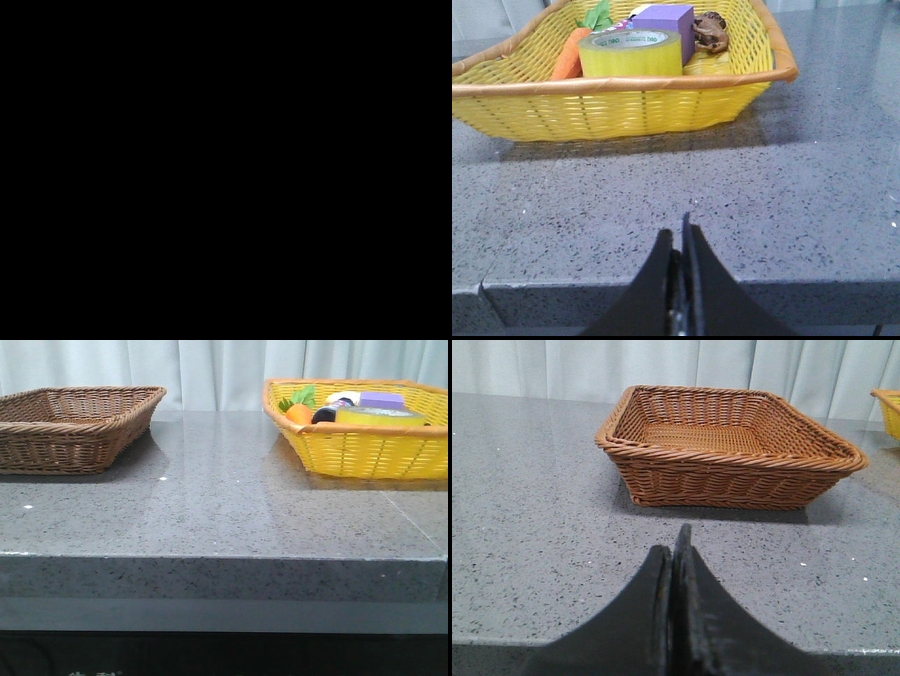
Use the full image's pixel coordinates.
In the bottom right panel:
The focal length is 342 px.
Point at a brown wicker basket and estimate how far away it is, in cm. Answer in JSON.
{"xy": [725, 445], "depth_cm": 49.0}
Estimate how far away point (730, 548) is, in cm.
27.4
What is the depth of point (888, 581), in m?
0.25
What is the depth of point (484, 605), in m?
0.20
